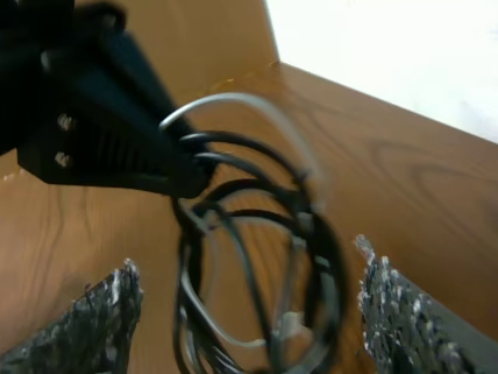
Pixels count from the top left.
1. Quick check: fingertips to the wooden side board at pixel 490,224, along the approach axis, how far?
24.9 cm
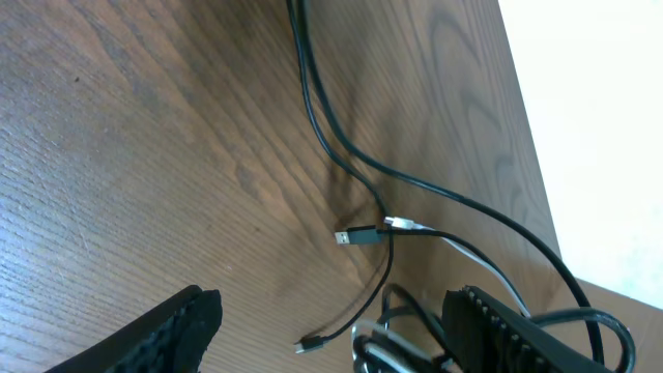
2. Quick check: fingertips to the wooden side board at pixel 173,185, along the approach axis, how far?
12.6 cm
